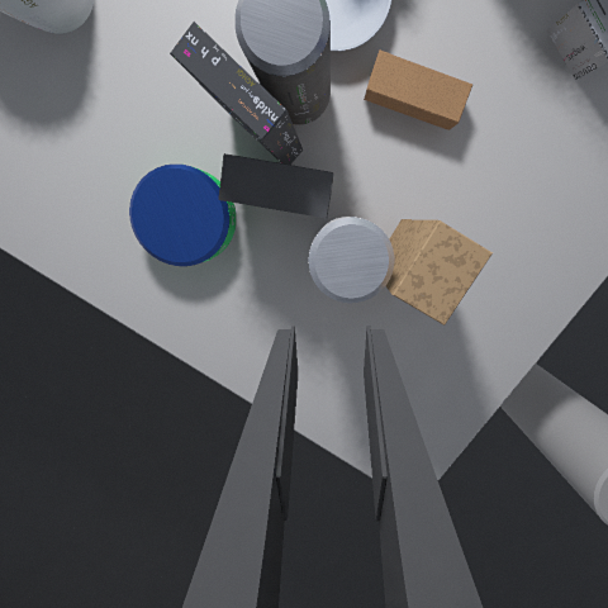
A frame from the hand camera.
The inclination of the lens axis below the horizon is 78°.
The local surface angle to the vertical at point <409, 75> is 90°.
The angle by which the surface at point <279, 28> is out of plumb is 90°.
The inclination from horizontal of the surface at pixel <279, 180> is 0°.
